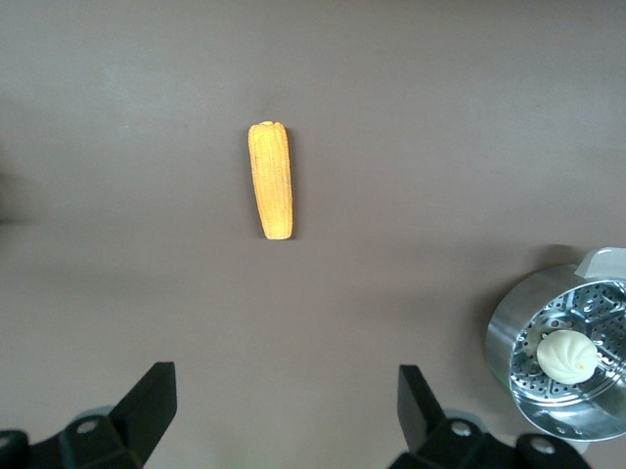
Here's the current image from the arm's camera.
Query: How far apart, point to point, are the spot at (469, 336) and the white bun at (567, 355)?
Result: 133 millimeters
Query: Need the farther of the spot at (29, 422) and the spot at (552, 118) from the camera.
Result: the spot at (29, 422)
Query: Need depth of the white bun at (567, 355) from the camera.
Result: 537 millimeters
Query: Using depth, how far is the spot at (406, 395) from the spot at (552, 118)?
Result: 523 millimeters
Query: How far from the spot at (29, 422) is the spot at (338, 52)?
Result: 752 millimeters
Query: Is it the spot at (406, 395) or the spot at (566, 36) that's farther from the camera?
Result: the spot at (566, 36)
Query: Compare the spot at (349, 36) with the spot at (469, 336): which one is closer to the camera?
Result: the spot at (349, 36)
